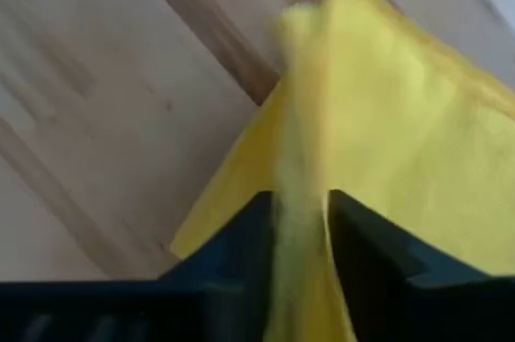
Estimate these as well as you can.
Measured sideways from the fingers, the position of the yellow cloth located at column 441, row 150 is 3 inches right.
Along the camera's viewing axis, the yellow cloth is 6 inches out.
